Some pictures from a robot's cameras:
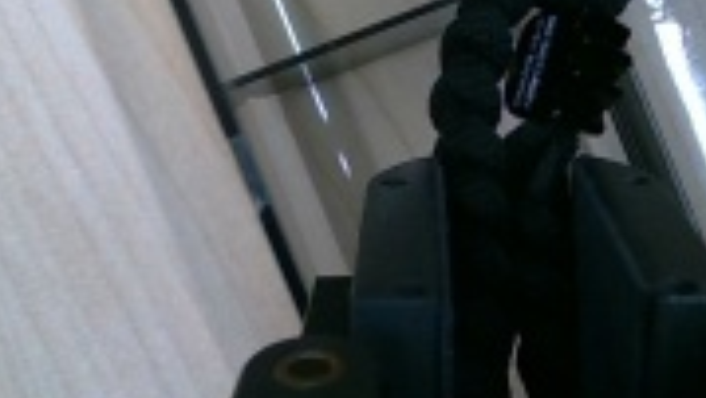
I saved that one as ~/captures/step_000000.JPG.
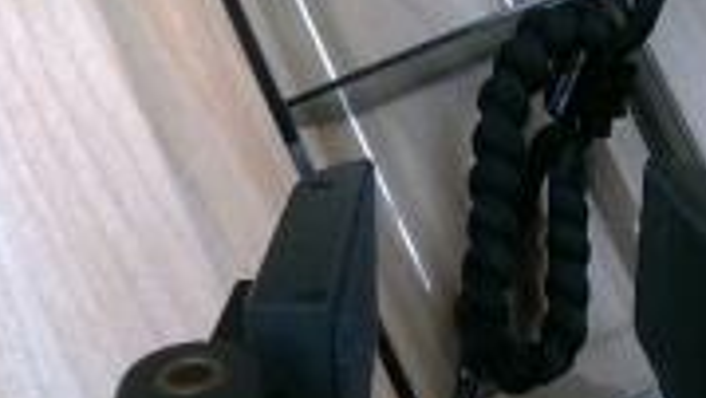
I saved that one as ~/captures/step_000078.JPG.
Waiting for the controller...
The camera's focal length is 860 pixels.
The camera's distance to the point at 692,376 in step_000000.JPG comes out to 0.073 meters.
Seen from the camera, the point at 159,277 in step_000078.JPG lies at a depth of 0.160 meters.
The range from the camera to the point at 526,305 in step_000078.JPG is 0.156 meters.
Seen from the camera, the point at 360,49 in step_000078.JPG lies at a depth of 0.166 meters.
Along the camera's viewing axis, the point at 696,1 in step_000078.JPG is 0.169 meters out.
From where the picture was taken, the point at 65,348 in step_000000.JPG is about 0.161 meters away.
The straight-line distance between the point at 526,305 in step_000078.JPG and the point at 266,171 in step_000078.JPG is 0.054 meters.
